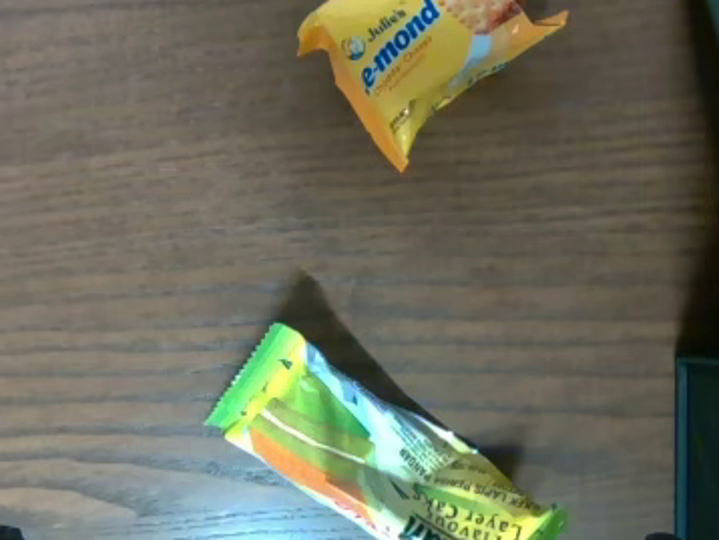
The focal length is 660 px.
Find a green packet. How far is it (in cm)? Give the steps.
Location: (384, 466)
Opposite edges: (352, 518), (423, 419)
Size in pixels = sqrt((423 - 352)^2 + (518 - 419)^2) = 122 px
True size: about 4.5 cm
Depth = focal length * true size / size in pixels = 660 * 4.5 / 122 = 24.3 cm
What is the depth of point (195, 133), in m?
0.25
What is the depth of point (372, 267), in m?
0.24
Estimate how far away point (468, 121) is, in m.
0.24
